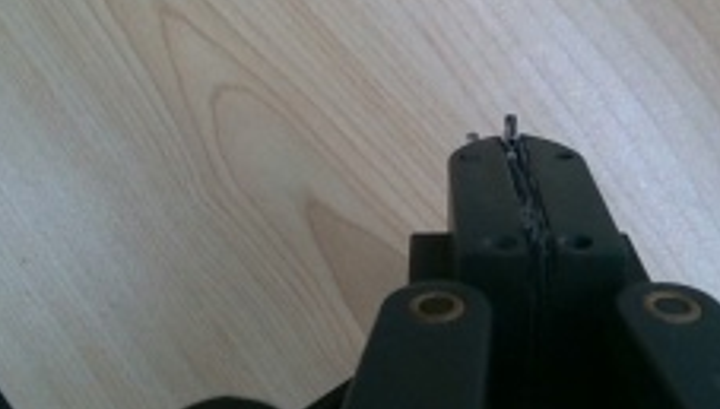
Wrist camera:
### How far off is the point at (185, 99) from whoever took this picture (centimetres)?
20.3cm

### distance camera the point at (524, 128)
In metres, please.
0.193m

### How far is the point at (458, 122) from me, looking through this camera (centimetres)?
19.5cm

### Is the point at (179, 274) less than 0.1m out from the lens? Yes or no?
No

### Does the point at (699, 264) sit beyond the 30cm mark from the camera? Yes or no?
No

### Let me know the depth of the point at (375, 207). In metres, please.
0.197m

